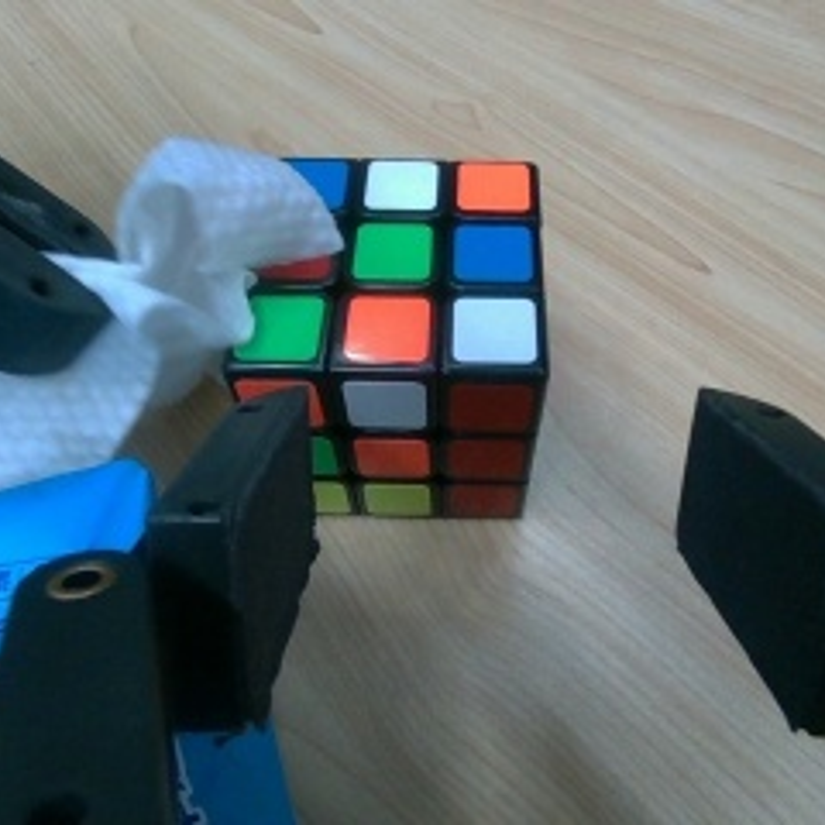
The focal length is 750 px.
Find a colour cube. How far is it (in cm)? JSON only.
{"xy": [403, 321], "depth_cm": 13.0}
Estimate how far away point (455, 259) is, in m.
0.138
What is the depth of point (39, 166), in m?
0.246
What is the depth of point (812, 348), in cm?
19.5
